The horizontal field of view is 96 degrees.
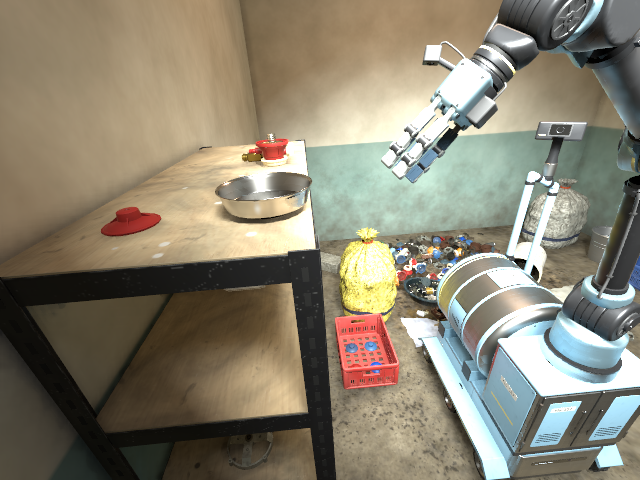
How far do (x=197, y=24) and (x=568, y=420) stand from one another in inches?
78.83

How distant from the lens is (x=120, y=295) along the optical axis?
0.351 m

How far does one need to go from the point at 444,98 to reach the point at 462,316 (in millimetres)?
1137

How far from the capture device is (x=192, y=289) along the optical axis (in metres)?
0.353

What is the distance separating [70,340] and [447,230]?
3.333 metres

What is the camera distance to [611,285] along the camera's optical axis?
80.4 cm

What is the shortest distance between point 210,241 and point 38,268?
19.6 centimetres

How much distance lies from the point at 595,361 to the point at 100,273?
1.253m

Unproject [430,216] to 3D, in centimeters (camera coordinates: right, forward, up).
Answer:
(119.6, 315.2, 25.4)

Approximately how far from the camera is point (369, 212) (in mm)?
3084

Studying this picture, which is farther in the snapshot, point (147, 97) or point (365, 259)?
point (365, 259)

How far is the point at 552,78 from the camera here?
261.5cm

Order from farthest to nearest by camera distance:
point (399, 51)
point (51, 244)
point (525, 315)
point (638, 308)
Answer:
point (399, 51)
point (525, 315)
point (638, 308)
point (51, 244)

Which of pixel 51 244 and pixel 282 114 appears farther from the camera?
pixel 282 114

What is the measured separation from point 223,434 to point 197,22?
1.461 metres

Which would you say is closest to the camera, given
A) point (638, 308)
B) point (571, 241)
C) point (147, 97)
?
point (147, 97)

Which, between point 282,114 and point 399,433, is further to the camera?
point 282,114

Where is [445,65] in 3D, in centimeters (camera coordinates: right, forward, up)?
(18.9, 43.8, 26.2)

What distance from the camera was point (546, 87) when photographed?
2.645 m

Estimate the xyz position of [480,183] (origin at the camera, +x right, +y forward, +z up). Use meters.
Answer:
(1.664, 3.019, 0.586)

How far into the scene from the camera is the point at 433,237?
304.9 centimetres

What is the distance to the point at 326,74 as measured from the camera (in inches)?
97.85

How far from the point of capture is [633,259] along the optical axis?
0.749 m
